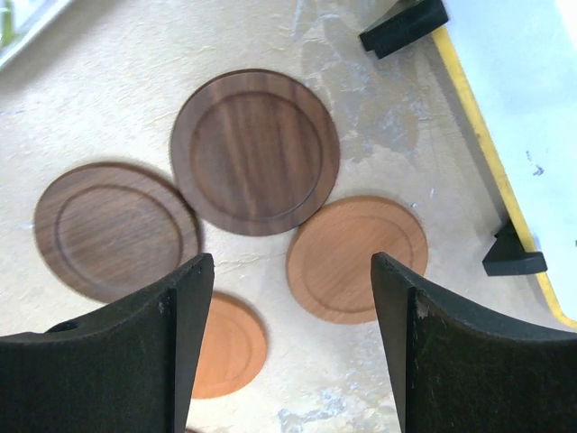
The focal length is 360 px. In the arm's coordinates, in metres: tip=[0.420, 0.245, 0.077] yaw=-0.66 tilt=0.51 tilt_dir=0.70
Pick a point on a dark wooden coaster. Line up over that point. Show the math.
Dark wooden coaster: at (255, 152)
Spot straight below the gripper: (281, 211)
Offset right in the image ≈ -0.014 m
Offset up in the image ≈ 0.034 m
Image right, in the arm's axes = (cos(yaw), sin(yaw)) = (cos(-0.66), sin(-0.66)) = (0.790, -0.613)
Image up, in the arm's axes = (-sin(yaw), cos(yaw)) = (0.613, 0.790)
Move = offset right × image right + offset up × image up = -0.014 × (0.790, -0.613) + 0.034 × (0.613, 0.790) = (0.010, 0.035) m
Goal = tip + move = (0.420, 0.245) + (0.010, 0.035) = (0.430, 0.280) m
Length of the move = √(0.010² + 0.035²) = 0.036 m
Lined up already (within 0.02 m)? 0.036 ≥ 0.02, so no
